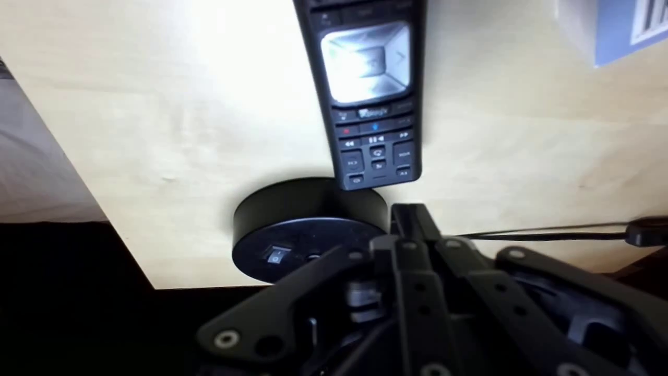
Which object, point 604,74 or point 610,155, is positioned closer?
point 604,74

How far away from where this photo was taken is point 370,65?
146 millimetres

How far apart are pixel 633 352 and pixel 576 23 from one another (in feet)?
0.388

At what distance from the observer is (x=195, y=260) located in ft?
1.116

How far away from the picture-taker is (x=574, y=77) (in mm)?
195

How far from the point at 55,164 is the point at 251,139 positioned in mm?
715

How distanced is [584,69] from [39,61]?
9.99 inches

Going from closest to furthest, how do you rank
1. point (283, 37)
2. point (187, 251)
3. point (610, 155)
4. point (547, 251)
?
point (283, 37)
point (610, 155)
point (187, 251)
point (547, 251)

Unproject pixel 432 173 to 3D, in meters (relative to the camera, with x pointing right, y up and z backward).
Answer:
(0.065, 0.011, -0.255)

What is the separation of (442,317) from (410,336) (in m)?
0.013

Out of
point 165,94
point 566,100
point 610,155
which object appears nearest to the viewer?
point 165,94

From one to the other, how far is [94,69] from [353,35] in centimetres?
12.0

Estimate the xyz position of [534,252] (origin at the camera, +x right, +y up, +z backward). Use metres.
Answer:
(0.062, -0.020, -0.121)

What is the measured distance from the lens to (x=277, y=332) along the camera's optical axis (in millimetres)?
89

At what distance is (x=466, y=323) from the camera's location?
0.094 metres

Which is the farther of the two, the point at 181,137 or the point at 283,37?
the point at 181,137

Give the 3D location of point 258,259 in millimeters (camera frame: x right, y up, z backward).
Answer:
(-55, -50, -273)

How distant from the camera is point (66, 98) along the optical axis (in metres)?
0.184

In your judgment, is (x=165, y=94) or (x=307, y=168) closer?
(x=165, y=94)

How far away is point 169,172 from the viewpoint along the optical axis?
9.23 inches

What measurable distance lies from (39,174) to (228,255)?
651 millimetres

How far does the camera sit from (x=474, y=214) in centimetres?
30.6

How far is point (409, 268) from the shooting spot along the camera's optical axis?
108 mm
